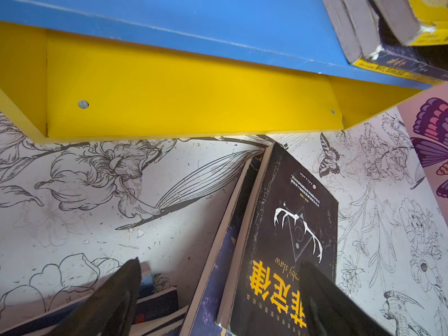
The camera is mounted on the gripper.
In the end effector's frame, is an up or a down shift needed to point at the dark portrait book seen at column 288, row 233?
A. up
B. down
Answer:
B
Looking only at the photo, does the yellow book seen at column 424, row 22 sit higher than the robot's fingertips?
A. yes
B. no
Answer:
A
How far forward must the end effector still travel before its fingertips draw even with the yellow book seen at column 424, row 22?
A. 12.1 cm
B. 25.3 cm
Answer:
A
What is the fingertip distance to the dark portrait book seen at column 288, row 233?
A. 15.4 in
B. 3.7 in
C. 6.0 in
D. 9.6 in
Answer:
C
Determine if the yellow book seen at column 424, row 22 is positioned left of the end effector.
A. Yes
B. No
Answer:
B
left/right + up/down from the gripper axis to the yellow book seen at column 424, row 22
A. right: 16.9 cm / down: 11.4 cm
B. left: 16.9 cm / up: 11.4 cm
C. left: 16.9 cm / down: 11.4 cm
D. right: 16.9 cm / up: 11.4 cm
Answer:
D
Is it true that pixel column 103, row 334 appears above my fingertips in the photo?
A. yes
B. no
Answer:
B
